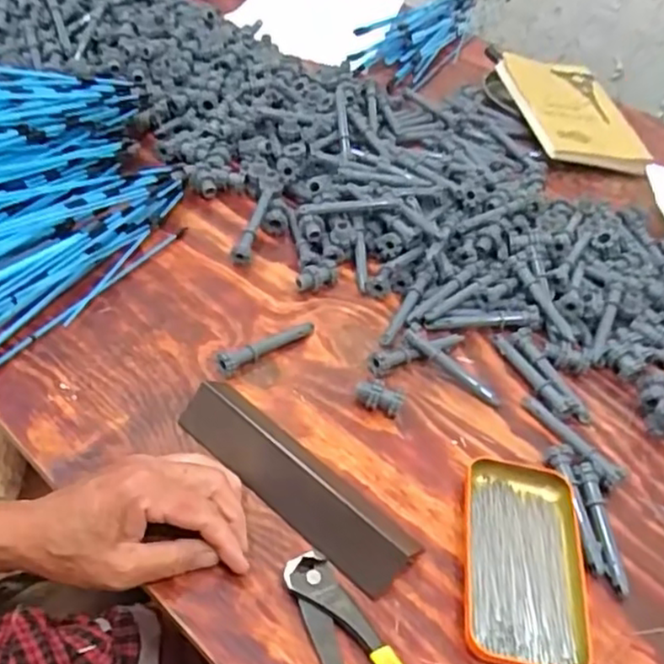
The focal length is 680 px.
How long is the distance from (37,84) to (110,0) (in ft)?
1.021

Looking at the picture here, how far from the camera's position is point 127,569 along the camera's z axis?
15.18 inches

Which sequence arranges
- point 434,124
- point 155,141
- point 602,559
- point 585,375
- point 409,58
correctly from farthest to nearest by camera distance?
1. point 409,58
2. point 434,124
3. point 155,141
4. point 585,375
5. point 602,559

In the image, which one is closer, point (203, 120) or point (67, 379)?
point (67, 379)

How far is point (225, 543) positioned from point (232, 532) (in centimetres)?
1.3

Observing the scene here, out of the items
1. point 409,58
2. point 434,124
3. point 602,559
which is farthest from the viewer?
point 409,58

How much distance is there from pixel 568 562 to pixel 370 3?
102.6 cm

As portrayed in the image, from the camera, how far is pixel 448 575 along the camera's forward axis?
45.1 centimetres

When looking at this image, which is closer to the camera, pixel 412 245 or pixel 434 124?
pixel 412 245

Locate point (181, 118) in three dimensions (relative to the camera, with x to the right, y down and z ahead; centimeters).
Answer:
(-17.7, -24.7, 78.9)

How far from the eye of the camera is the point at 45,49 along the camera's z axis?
0.844 m

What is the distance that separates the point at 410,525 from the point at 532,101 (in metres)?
0.664

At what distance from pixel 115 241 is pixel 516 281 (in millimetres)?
372

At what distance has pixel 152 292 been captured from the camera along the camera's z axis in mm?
604

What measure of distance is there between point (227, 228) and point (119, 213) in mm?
117

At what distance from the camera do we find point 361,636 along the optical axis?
40.8cm

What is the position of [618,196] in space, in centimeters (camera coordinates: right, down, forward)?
(34.3, -16.2, 86.5)

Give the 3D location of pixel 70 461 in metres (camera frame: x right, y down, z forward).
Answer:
(-0.188, 0.092, 0.465)

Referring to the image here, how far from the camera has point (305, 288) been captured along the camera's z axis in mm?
626

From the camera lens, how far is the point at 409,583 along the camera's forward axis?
0.446 metres

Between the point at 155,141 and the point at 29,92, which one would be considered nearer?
the point at 29,92

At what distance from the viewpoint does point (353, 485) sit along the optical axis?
49.3 cm

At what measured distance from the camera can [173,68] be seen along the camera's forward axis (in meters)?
0.818
